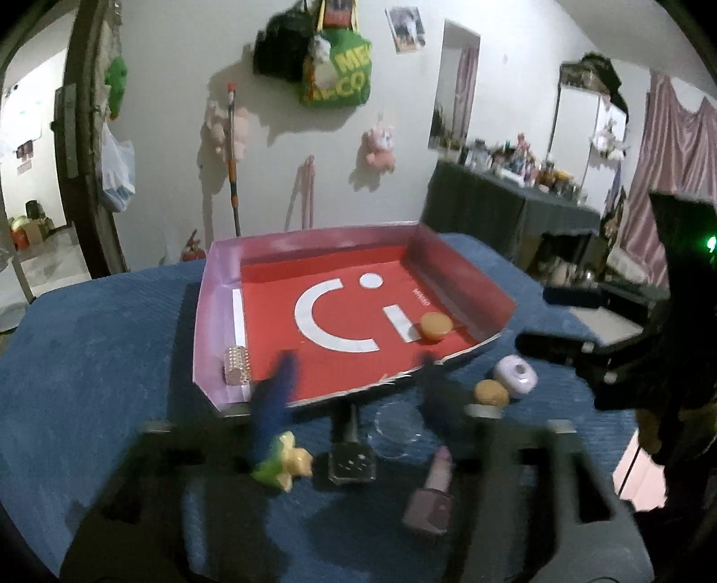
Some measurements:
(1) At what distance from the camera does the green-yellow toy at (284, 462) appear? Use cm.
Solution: 15.7 centimeters
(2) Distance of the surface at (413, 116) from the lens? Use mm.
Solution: 1300 millimeters
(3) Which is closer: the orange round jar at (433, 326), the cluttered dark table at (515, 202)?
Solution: the orange round jar
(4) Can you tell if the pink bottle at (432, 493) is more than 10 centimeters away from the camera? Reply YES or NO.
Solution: YES
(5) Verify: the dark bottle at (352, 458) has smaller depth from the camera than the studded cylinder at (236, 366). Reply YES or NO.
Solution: YES
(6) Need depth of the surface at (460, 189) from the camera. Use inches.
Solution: 54.4 inches
